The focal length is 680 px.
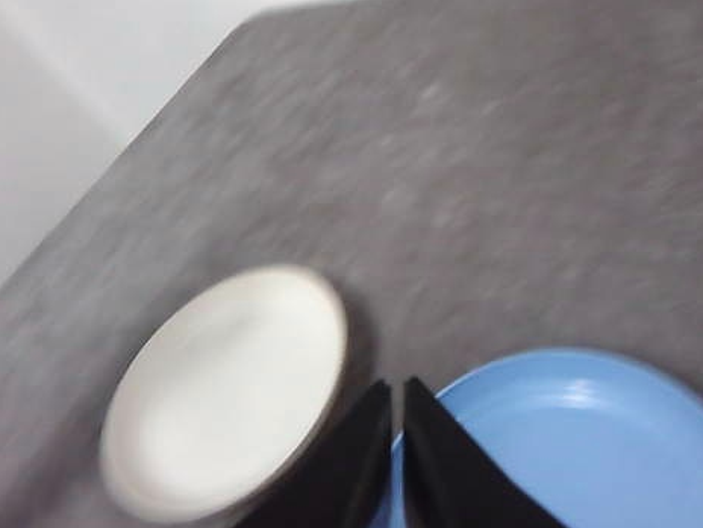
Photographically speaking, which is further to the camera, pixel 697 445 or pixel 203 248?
pixel 203 248

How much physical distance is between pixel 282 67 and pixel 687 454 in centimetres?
65.0

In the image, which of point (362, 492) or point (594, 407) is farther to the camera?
point (594, 407)

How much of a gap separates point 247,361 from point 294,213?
161 mm

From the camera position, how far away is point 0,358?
703 millimetres

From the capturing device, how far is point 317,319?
0.51 m

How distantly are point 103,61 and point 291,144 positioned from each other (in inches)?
25.88

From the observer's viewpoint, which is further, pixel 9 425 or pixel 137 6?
pixel 137 6

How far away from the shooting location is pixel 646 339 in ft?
1.29

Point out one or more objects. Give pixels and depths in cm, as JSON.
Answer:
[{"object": "blue plate", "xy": [609, 484], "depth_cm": 35.1}, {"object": "white plate", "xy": [223, 393], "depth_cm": 52.4}]

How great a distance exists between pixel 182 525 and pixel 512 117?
0.40 m

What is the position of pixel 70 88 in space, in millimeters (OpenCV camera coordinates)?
(-511, -320, 1275)

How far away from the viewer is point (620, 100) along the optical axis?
0.53 meters

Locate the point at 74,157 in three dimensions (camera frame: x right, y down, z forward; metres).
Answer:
(-0.514, -0.200, 1.307)

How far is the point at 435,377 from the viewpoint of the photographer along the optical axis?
447 millimetres

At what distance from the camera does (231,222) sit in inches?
26.46

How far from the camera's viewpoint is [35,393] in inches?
25.25

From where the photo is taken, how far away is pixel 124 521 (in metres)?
0.50
